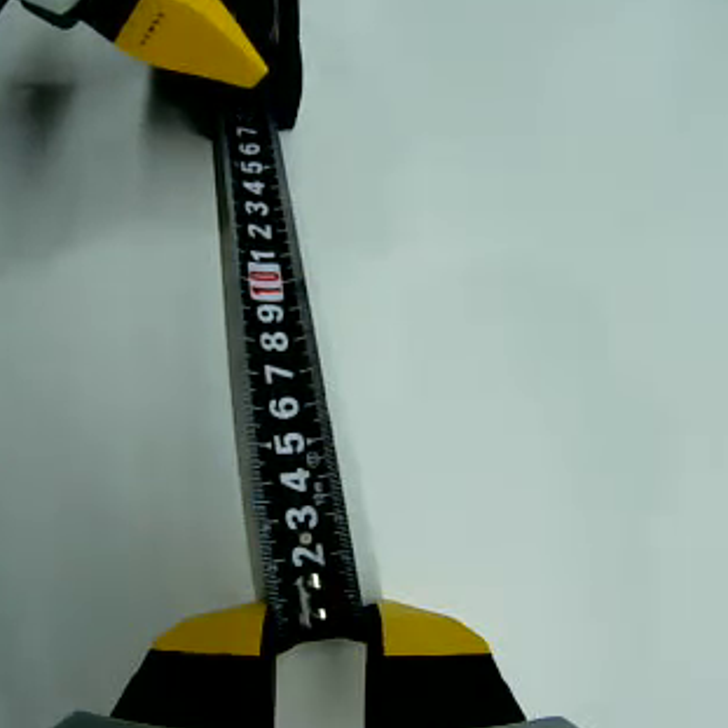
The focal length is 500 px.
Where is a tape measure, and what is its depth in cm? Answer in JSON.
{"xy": [286, 450], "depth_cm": 11.8}
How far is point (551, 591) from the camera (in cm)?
12.2
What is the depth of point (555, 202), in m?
0.17
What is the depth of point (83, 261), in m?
0.16
